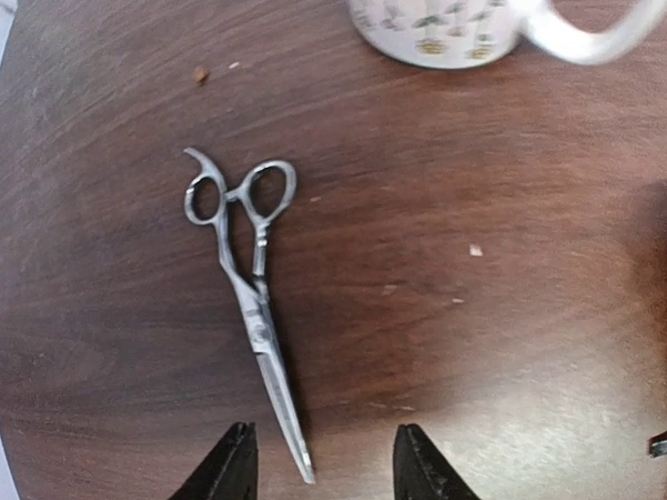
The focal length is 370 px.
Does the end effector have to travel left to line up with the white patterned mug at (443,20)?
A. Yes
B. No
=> B
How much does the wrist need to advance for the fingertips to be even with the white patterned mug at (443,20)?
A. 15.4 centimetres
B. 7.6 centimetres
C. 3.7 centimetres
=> B
